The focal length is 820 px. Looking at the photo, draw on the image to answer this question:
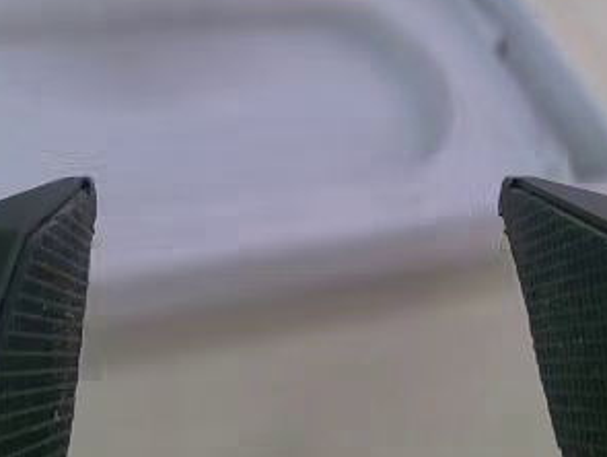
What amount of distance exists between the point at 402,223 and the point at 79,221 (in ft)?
0.347

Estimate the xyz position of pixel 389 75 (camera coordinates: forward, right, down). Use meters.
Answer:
(0.218, 0.023, -0.041)

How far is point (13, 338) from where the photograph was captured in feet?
0.218

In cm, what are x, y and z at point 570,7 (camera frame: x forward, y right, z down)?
(25.5, 8.3, -6.9)

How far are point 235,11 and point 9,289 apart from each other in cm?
16.3

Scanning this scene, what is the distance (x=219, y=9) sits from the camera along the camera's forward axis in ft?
0.712

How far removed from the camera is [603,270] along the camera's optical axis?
7.9 cm

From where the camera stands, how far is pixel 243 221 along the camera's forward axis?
0.178m

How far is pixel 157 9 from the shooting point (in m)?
0.211

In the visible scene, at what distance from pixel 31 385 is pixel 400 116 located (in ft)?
0.503

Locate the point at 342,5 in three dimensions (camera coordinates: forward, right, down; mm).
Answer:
(229, 11, -64)

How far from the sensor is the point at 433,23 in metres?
0.233

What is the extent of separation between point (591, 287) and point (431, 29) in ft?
0.531

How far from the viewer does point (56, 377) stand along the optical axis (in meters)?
0.080

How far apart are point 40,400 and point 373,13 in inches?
7.06

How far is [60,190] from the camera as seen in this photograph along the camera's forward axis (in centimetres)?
9.3

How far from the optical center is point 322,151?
0.647ft

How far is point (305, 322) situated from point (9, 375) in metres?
0.098
